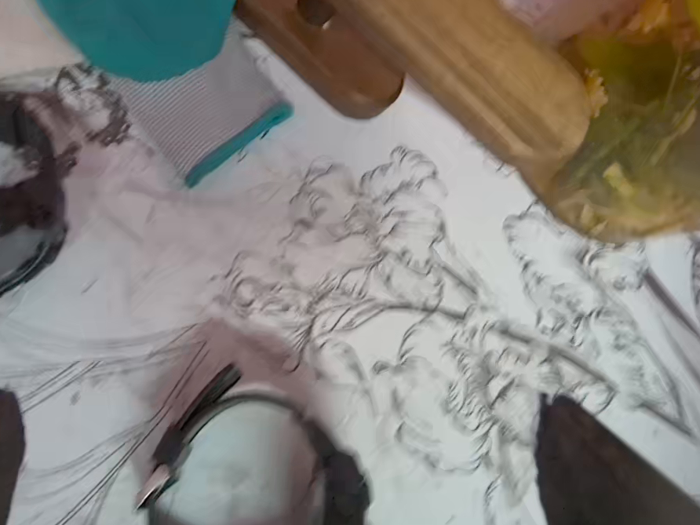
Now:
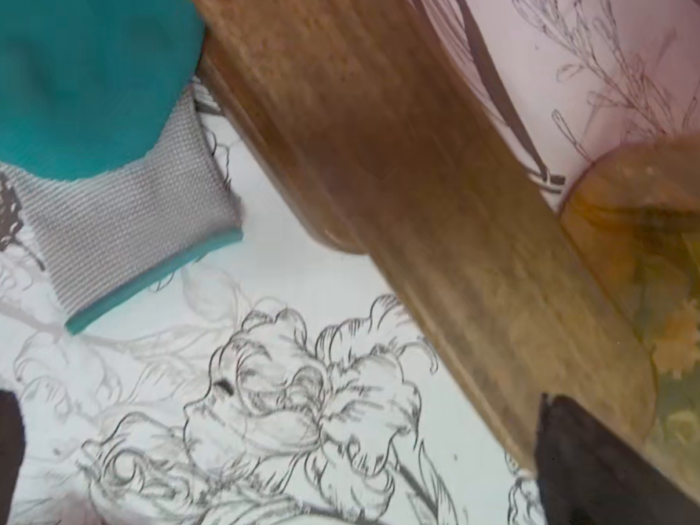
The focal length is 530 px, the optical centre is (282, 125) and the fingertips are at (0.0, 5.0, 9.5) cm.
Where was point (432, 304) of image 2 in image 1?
[447, 62]
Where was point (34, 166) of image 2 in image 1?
[137, 72]
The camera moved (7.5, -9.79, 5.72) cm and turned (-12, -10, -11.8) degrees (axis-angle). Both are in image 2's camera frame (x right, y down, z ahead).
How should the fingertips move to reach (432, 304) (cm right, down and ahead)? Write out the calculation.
Same point in image 1: (447, 62)
Lens distortion: small
With the camera's turn undone = (447, 62) rotated by (12, 10, 11.8) degrees = (588, -14)
Disparity in y = -14 - 304 = -318 px
Pixels from centre = -14 - 125 = -139 px
Depth = (focal length * move down - pixels from centre * move ahead) / disparity = (530 * (-9.79) - (-139) * 5.72) / (-318) = (-5188.7 - (-795.08)) / (-318) = -4393.62 / (-318) = 13.8 cm
Right of the camera ≈ 3.9 cm
Down from the camera ≈ 4.4 cm
From the fingertips = (right, down, depth) - fingertips = (3.9, 4.4, 13.8) - (0.0, 5.0, 9.5) = (3.9, -0.6, 4.3) cm
Between the fingers? no
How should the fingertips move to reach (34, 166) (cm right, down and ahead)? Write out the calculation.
Same point in image 1: (137, 72)
Lens distortion: small
With the camera's turn undone = (137, 72) rotated by (12, 10, 11.8) degrees = (253, -60)
Disparity in y = -60 - 166 = -226 px
Pixels from centre = -60 - 125 = -185 px
Depth = (focal length * move down - pixels from centre * move ahead) / disparity = (530 * (-9.79) - (-185) * 5.72) / (-226) = (-5188.7 - (-1058.2)) / (-226) = -4130.5 / (-226) = 18.3 cm
Right of the camera = (x - centre x) * depth / focal length = (34 - 282) * 18.3 / 530 = -8.6 cm
Down from the camera = (y - centre y) * depth / focal length = (166 - 125) * 18.3 / 530 = 1.4 cm
From the fingertips = (right, down, depth) - fingertips = (-8.6, 1.4, 18.3) - (0.0, 5.0, 9.5) = (-8.6, -3.6, 8.8) cm
Between the fingers? no
